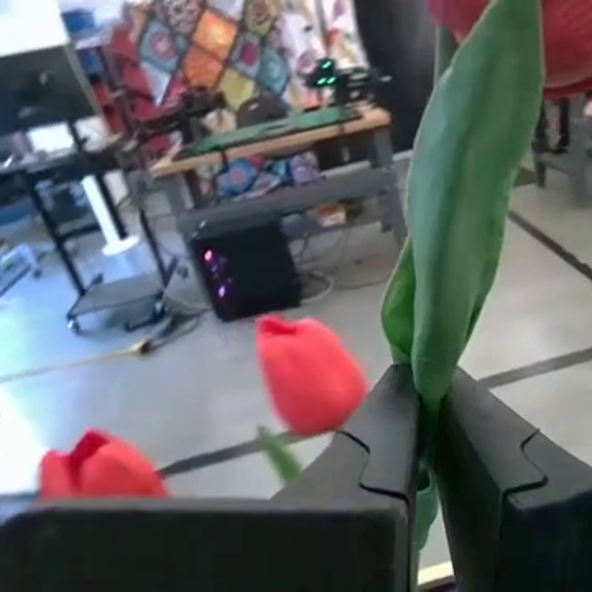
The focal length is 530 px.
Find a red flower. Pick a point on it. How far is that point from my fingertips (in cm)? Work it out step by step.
Where the fingertips would meet: pixel (425, 393), depth ≈ 11.0 cm
Red flower: pixel (313, 375), depth ≈ 18.7 cm
Forward = object depth - fingertip depth = 18.7 - 11.0 = 7.7 cm
Right of the fingertips ≈ -3.2 cm
Down from the fingertips ≈ 0.7 cm
Total distance = √(forward² + right² + down²) = √(7.7² + (-3.2)² + 0.7²) = 8.4 cm
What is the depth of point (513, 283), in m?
2.682
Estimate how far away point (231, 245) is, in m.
2.692
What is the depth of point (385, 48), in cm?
489.3
